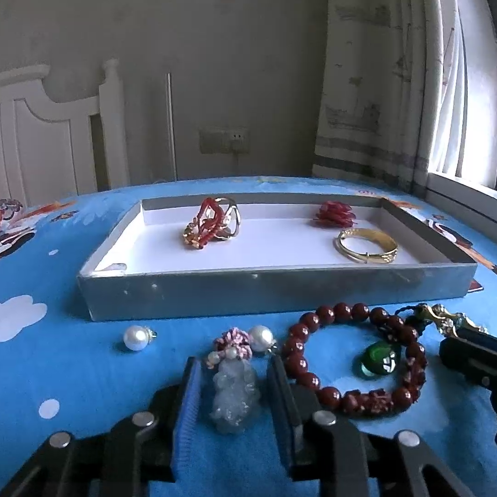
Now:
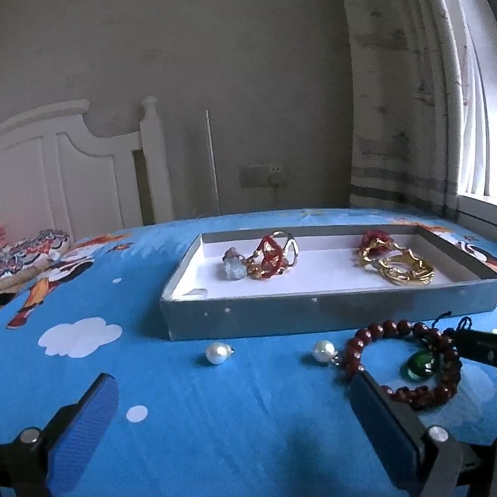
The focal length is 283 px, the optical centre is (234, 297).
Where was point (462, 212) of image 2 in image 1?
[431, 190]
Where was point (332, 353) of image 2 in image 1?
[270, 342]
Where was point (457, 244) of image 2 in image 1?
[425, 222]
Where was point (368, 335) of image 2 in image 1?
[316, 320]
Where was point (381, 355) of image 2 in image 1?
[331, 345]
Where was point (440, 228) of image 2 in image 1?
[407, 204]
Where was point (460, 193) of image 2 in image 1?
[430, 171]
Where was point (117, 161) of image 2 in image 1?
[74, 126]
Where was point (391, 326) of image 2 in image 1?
[344, 311]
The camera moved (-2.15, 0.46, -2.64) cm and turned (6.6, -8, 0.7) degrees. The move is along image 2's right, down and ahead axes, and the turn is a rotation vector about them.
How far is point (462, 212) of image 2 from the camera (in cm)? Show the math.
Match in image 1: (431, 190)
Lens distortion: too large to triangulate
Estimated depth: about 44.9 cm
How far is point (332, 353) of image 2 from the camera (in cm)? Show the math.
Match in image 1: (270, 342)
Lens distortion: too large to triangulate
Estimated depth: about 16.1 cm
